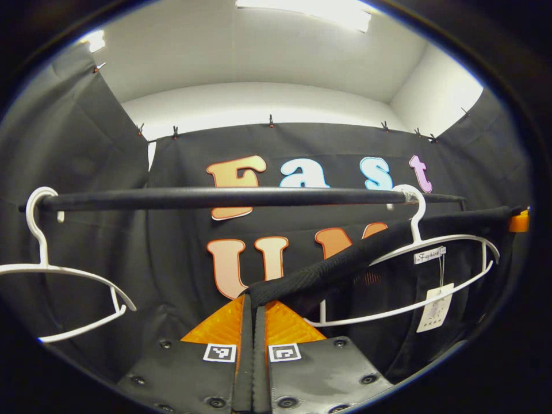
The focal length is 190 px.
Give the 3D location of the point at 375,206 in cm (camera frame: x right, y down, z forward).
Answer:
(46.7, -0.6, 76.9)

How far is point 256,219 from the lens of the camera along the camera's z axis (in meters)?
0.729

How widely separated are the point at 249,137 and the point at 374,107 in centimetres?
218.4

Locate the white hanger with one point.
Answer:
(449, 291)

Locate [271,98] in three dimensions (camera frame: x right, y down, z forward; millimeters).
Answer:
(-12, -1417, 1770)

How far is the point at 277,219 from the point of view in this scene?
0.730 metres

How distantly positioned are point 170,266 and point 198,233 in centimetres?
20.8

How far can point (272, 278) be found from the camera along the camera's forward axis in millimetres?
646

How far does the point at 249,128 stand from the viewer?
1.003 metres

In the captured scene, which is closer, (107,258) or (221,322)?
(221,322)

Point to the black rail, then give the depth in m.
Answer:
(231, 199), 0.135 m

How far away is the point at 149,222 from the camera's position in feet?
2.166

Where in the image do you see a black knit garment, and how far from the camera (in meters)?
[347,267], 0.160 meters

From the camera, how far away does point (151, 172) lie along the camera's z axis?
0.808m

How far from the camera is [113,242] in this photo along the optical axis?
43.9 cm

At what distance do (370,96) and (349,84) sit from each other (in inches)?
16.75

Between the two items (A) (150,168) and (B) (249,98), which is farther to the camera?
(B) (249,98)

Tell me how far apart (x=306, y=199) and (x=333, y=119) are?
1.276 m

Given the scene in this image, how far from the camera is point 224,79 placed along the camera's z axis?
179.1 centimetres

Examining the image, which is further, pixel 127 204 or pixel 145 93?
pixel 145 93
